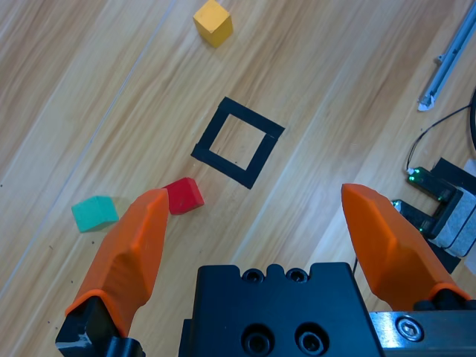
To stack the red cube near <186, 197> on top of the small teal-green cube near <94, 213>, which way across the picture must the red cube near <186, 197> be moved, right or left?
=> Left.
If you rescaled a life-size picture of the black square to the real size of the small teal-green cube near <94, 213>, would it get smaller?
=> Yes.
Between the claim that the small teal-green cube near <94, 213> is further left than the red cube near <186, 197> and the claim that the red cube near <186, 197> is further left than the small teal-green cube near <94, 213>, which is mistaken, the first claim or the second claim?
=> The second claim.
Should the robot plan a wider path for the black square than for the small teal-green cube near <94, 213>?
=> Yes.
